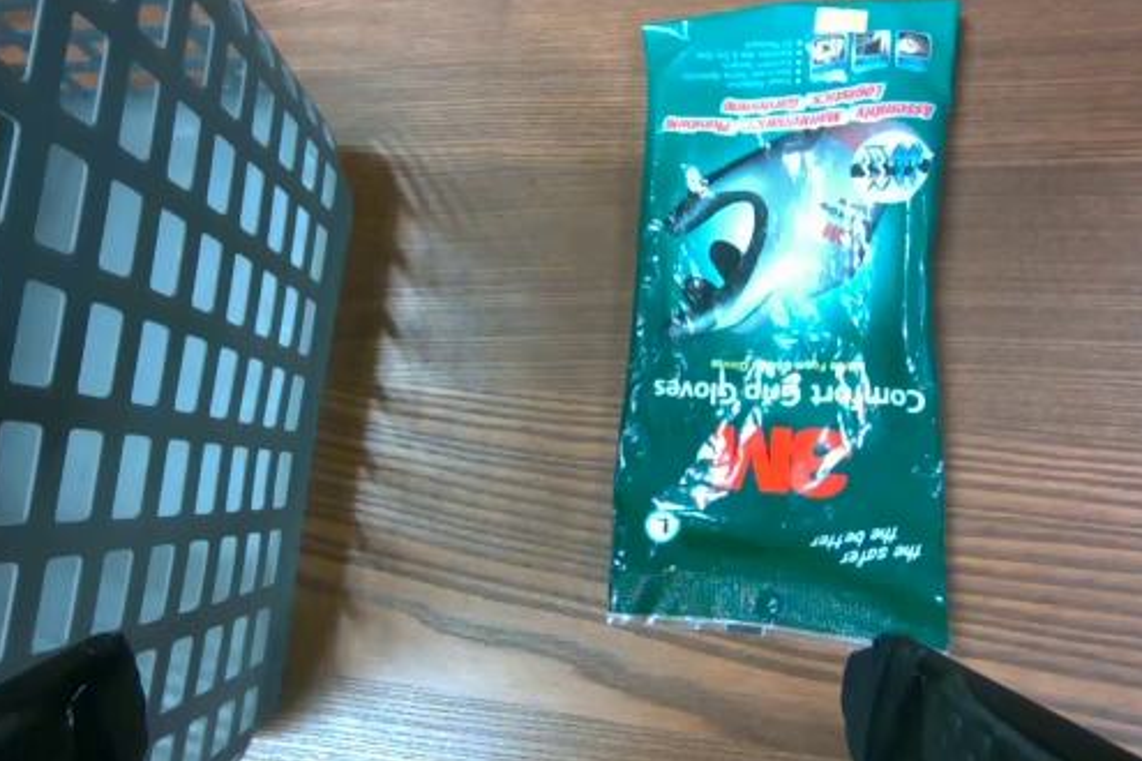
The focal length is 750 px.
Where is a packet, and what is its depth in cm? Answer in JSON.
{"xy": [783, 450], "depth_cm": 33.2}
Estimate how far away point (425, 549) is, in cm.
38.5
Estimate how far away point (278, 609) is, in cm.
37.0
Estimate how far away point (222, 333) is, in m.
0.281
